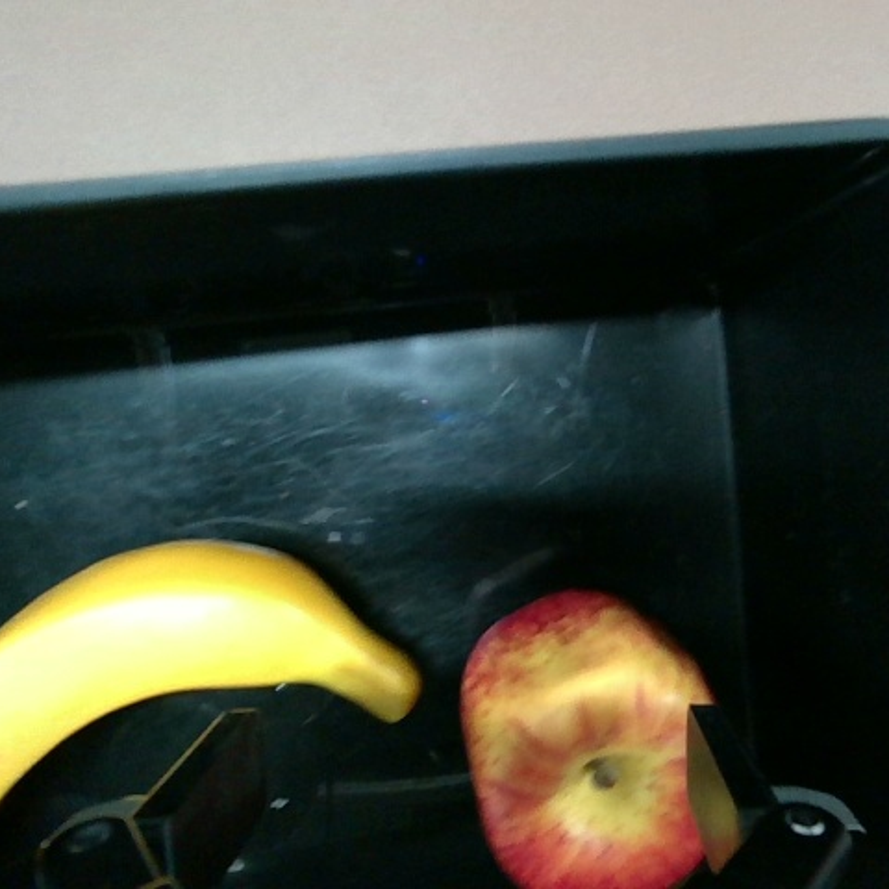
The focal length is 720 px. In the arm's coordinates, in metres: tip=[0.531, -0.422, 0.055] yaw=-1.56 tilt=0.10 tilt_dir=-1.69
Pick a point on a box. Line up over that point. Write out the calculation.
Box: at (480, 160)
Going straight down, the gripper lands at: (477, 695)
Error right in the image ≈ 0.001 m
Error up in the image ≈ 0.113 m
Image right, in the arm's axes = (cos(yaw), sin(yaw)) = (cos(-1.56), sin(-1.56)) = (0.011, -1.000)
Image up, in the arm's axes = (-sin(yaw), cos(yaw)) = (1.000, 0.011)
Move = error right × image right + error up × image up = 0.001 × (0.011, -1.000) + 0.113 × (1.000, 0.011) = (0.113, 0.000) m
Goal = tip + move = (0.531, -0.422) + (0.113, 0.000) = (0.644, -0.422) m
Length of the move = √(0.113² + 0.000²) = 0.113 m
Lined up already (within 0.02 m)? 0.113 ≥ 0.02, so no
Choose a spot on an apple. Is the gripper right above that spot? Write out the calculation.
Apple: at (584, 739)
Going straight down, the gripper lands at: (477, 695)
Error right in the image ≈ 0.024 m
Error up in the image ≈ -0.005 m
Image right, in the arm's axes = (cos(yaw), sin(yaw)) = (cos(-1.56), sin(-1.56)) = (0.011, -1.000)
Image up, in the arm's axes = (-sin(yaw), cos(yaw)) = (1.000, 0.011)
Move = error right × image right + error up × image up = 0.024 × (0.011, -1.000) + (-0.005) × (1.000, 0.011) = (-0.005, -0.024) m
Goal = tip + move = (0.531, -0.422) + (-0.005, -0.024) = (0.526, -0.446) m
Length of the move = √((-0.005)² + (-0.024)²) = 0.025 m
Lined up (within 0.02 m)? 0.025 ≥ 0.02, so no
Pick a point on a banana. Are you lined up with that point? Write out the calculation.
Banana: at (128, 638)
Going straight down, the gripper lands at: (477, 695)
Error right in the image ≈ -0.088 m
Error up in the image ≈ 0.015 m
Image right, in the arm's axes = (cos(yaw), sin(yaw)) = (cos(-1.56), sin(-1.56)) = (0.011, -1.000)
Image up, in the arm's axes = (-sin(yaw), cos(yaw)) = (1.000, 0.011)
Move = error right × image right + error up × image up = -0.088 × (0.011, -1.000) + 0.015 × (1.000, 0.011) = (0.014, 0.088) m
Goal = tip + move = (0.531, -0.422) + (0.014, 0.088) = (0.545, -0.334) m
Length of the move = √(0.014² + 0.088²) = 0.089 m
Lined up (within 0.02 m)? 0.089 ≥ 0.02, so no
